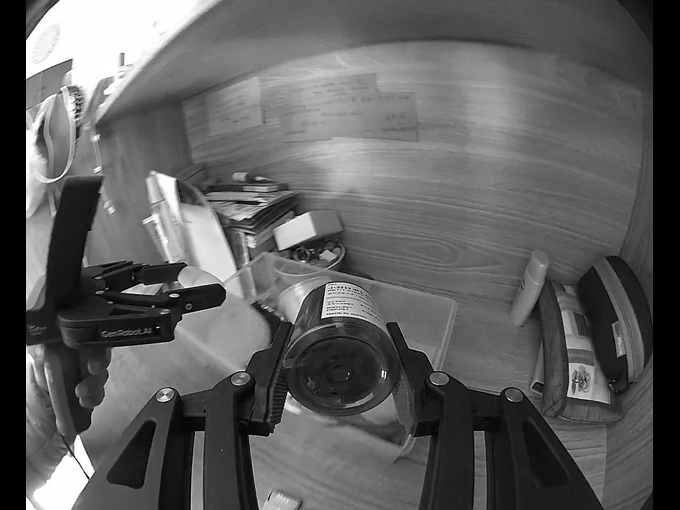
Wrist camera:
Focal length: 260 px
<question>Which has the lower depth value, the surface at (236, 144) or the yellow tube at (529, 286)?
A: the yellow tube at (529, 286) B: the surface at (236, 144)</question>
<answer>A</answer>
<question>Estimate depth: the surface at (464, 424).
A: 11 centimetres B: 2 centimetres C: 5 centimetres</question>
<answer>C</answer>
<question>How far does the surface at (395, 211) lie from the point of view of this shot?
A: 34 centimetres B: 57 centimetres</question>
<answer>A</answer>
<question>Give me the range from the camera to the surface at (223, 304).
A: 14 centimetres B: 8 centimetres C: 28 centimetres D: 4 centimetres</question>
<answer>C</answer>
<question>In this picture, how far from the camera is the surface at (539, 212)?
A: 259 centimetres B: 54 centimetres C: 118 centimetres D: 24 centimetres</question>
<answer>D</answer>
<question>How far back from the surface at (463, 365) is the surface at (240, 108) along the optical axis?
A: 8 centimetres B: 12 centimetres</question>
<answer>B</answer>
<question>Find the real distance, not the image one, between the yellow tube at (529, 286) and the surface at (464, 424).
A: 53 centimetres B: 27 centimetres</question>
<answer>B</answer>
